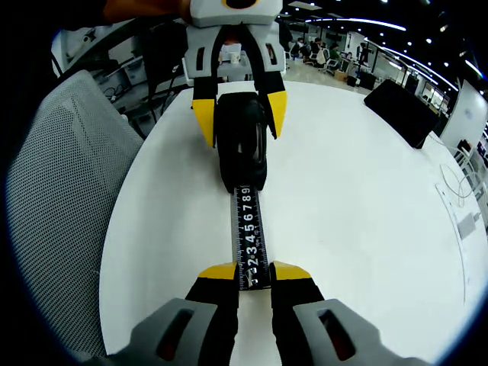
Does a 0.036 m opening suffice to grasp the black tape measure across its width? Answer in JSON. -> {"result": true}
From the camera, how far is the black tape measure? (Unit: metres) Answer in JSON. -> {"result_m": 0.130}
